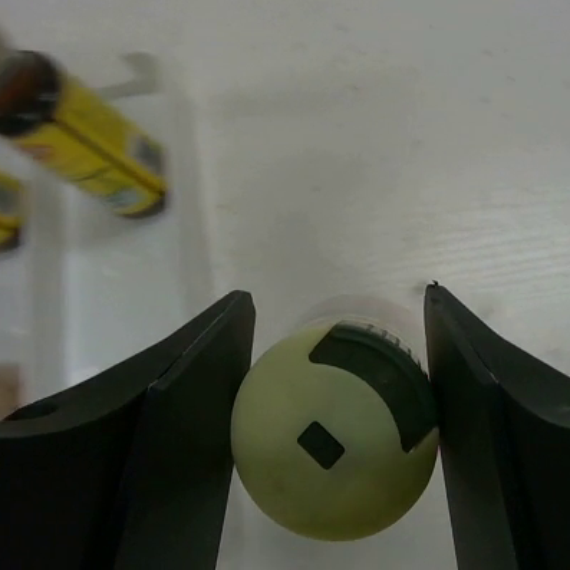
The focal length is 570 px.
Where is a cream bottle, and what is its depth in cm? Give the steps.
Position in the image: (333, 448)
Opposite edges: (231, 431), (435, 408)
Apparent size = √((435 − 231)² + (431 − 408)²) = 205 px
Real size ≈ 3.8 cm
Depth = focal length × real size / apparent size = 570 × 3.8 / 205 = 10.6 cm
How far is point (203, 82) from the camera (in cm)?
33.2
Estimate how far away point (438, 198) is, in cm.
29.6
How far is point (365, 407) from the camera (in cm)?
9.9
